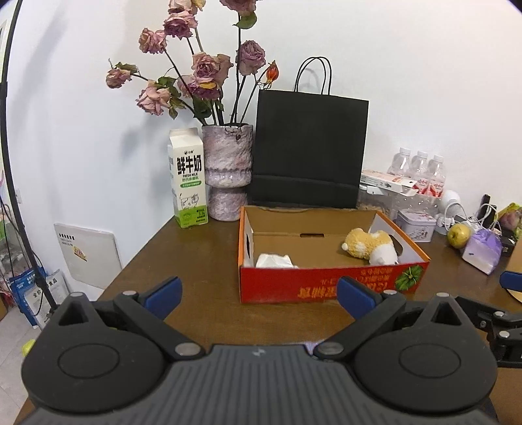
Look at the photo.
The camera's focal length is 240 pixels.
Tell me the distance from the camera to the crumpled white tissue. I need it in inches.

17.5 in or so.

Tell me how far it is between the red-and-orange cardboard box near x=330, y=288 and the crumpled white tissue near x=274, y=261. I need it in inches.

Best guess: 5.1 in.

depth of the yellow-and-white plush toy
I need it in inches.

It's about 17.4 in away.

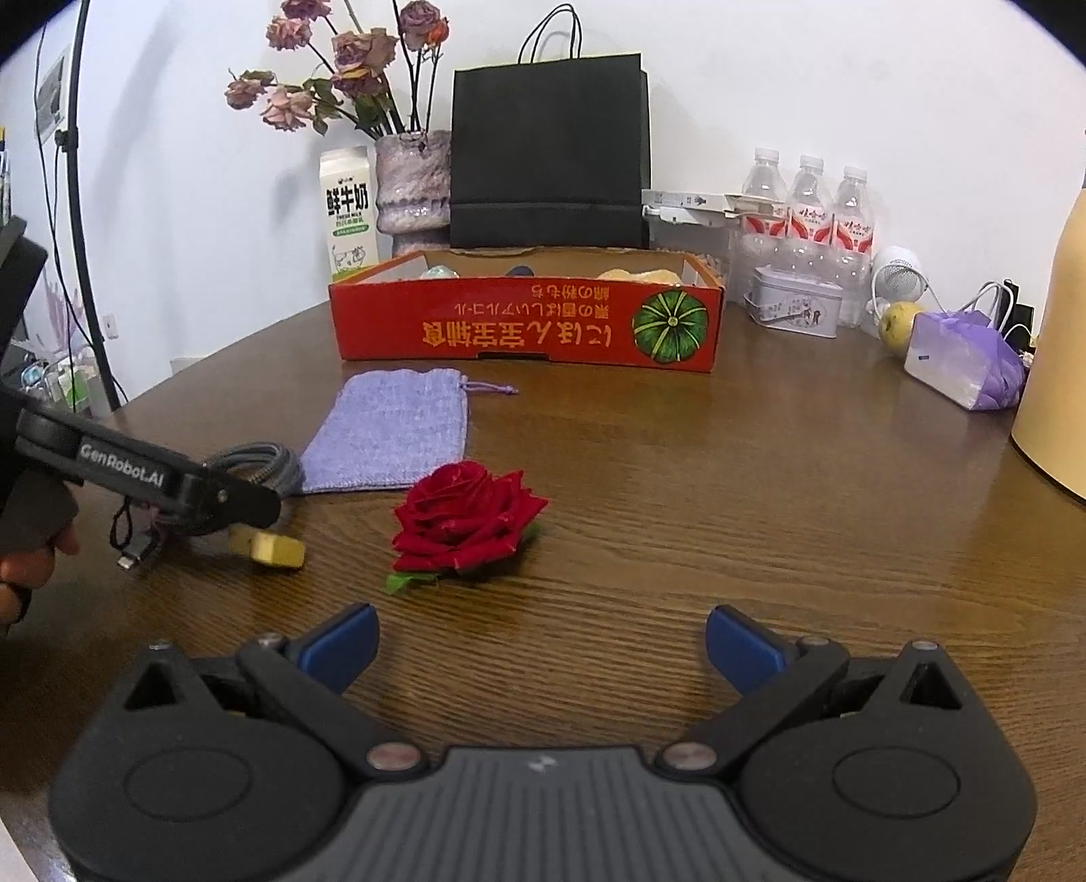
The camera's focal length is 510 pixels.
Tell me the distance from the camera to the rose. I need it in inches.

7.0 in or so.

Tell me how far it is between the tin near x=795, y=306 and the purple packet near x=964, y=360. I need it in inches.

Best guess: 8.3 in.

depth of the pouch
I need it in inches.

It's about 11.4 in away.

